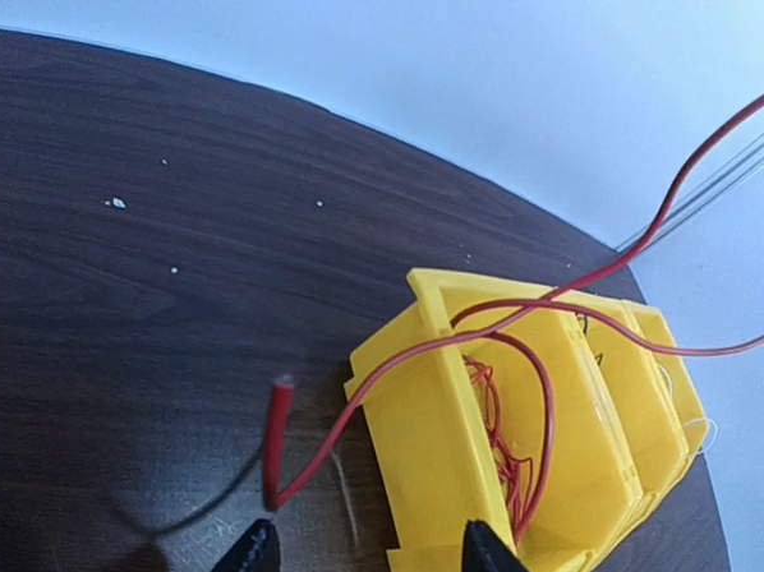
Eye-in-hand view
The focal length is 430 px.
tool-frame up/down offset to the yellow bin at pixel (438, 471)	down: 4.4cm
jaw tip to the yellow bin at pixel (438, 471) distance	8.7cm
